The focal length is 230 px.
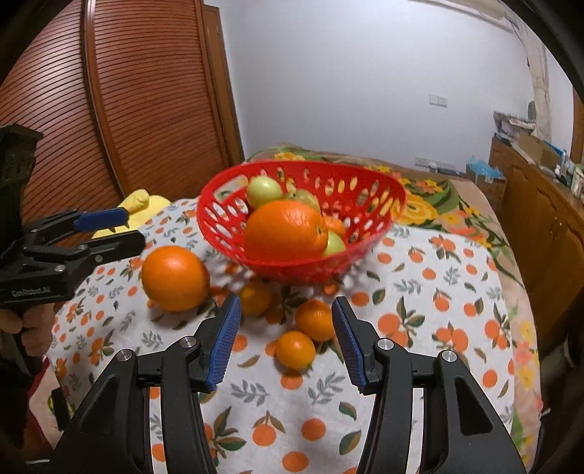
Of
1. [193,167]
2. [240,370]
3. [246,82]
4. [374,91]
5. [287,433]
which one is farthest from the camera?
[246,82]

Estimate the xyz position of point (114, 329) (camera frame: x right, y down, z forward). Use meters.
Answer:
(-0.241, 0.124, 0.230)

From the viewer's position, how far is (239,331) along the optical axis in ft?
0.74

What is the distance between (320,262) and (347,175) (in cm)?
20.4

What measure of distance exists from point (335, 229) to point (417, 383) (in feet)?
0.78

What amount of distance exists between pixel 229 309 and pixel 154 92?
1112 millimetres

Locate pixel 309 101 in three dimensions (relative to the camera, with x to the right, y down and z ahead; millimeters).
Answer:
(216, -1308, 1800)

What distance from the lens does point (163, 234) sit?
40.0cm

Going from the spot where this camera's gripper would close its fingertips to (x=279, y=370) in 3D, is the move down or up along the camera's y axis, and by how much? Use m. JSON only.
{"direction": "down", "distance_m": 0.086}

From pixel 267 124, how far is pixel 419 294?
7.552 ft

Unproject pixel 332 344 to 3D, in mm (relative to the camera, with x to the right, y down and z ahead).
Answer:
(46, 102, 204)

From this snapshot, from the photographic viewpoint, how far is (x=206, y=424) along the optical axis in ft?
0.47

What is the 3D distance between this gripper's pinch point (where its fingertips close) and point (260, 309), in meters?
0.11

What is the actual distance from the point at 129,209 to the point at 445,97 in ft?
7.47

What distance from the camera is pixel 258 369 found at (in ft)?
0.63

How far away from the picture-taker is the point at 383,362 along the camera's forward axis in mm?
69

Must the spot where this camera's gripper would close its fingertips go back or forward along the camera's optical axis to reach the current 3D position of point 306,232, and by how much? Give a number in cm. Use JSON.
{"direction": "forward", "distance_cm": 6.1}

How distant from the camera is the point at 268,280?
11.06 inches

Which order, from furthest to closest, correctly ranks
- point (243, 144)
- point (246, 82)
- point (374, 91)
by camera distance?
point (243, 144) → point (246, 82) → point (374, 91)

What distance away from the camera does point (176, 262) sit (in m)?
0.22

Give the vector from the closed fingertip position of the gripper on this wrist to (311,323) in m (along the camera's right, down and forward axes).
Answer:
(0.021, 0.036, 0.059)

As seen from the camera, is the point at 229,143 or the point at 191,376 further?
the point at 229,143

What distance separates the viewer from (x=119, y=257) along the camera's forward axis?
12.3 centimetres

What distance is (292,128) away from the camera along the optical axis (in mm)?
2054

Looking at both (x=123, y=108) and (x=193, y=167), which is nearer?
(x=123, y=108)

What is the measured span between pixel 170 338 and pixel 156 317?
45 mm
